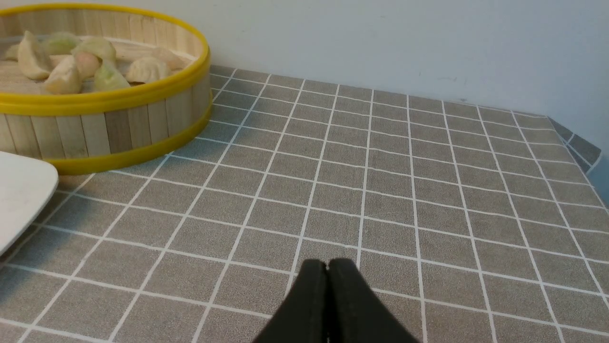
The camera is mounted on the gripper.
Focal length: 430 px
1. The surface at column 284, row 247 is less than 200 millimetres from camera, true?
no
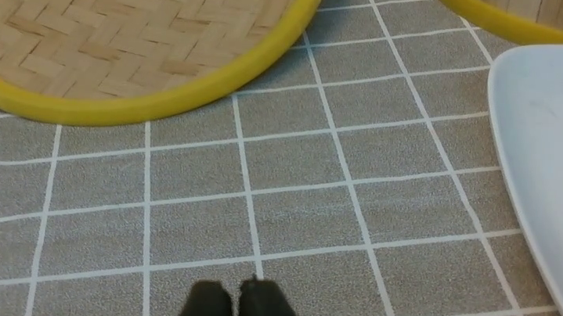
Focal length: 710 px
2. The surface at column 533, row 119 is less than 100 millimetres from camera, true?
no
